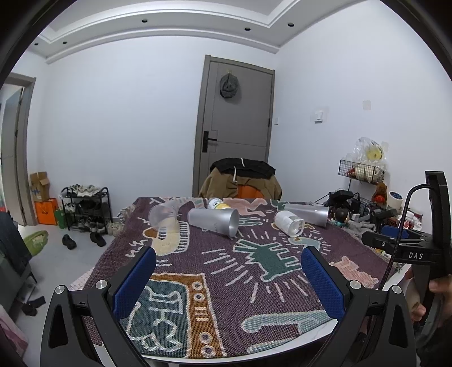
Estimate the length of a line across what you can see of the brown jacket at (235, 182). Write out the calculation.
Real size ≈ 57.8 cm
Endpoints: (203, 182), (279, 184)
Size in the image = √((279 - 203)² + (184 - 182)²) = 76 px
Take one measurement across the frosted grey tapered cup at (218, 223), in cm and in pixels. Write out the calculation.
Real size ≈ 15.9 cm
Endpoints: (188, 223), (238, 223)
Size in the image = 238 - 188 = 50 px
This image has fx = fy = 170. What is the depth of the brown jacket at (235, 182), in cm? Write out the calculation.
Depth = focal length · real size / size in the image = 170 · 57.8 / 76 = 129.3 cm
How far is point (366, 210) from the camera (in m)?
0.680
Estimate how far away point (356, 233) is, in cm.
51.6
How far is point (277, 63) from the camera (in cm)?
163.3
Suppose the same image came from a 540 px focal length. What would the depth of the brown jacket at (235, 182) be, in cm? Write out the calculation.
Depth = focal length · real size / size in the image = 540 · 57.8 / 76 = 410.7 cm
